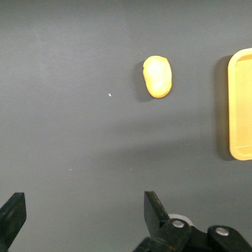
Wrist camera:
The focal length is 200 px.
Ignoring sideways offset, the potato located at (158, 76) is ahead of the fingertips along the gripper's axis by 28.9 cm.
To point right at the potato located at (158, 76), I need to shift 13.9 cm right and 14.8 cm up.
